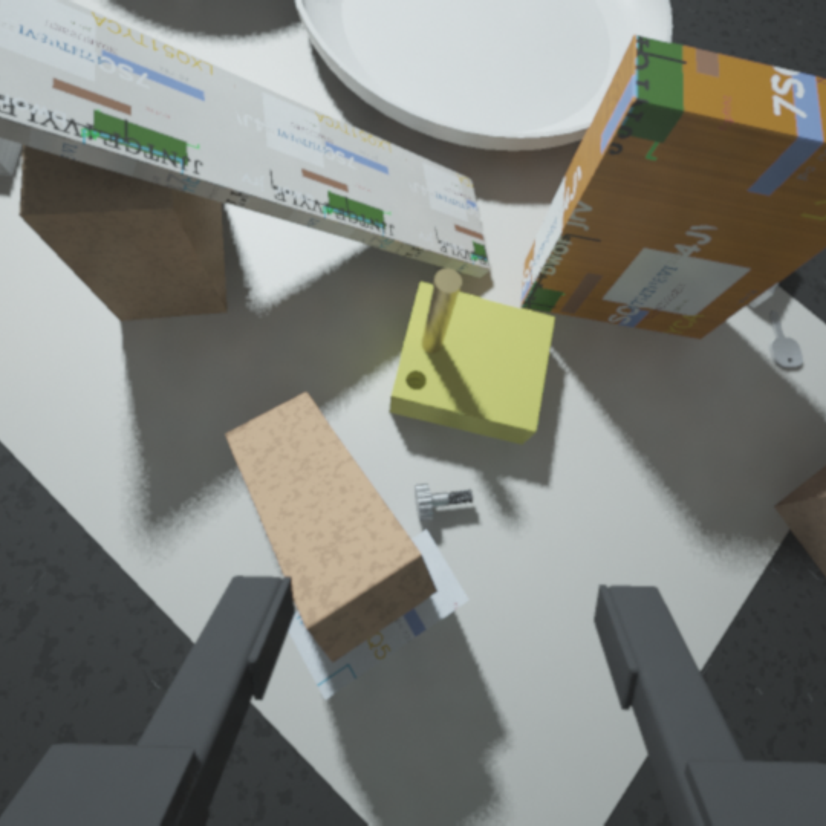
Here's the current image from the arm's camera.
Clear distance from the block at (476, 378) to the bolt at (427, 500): 34 millimeters
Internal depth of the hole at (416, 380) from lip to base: 10 millimeters
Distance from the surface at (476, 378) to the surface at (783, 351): 215 millimeters
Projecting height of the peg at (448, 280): 65 millimeters
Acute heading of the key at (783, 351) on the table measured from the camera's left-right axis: 85 degrees
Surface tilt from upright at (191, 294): 0 degrees
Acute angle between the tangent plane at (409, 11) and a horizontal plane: 0 degrees
